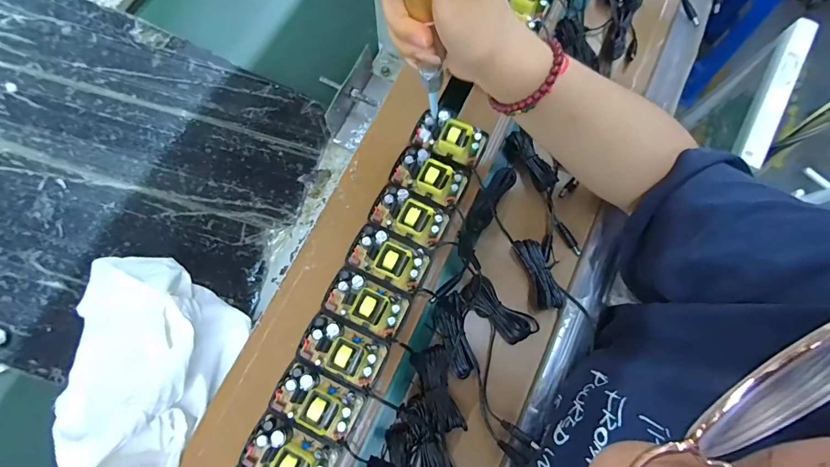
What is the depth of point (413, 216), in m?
0.335
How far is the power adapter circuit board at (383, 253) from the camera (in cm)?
33.5
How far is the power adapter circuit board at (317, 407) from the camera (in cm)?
30.0
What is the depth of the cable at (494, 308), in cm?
37.4
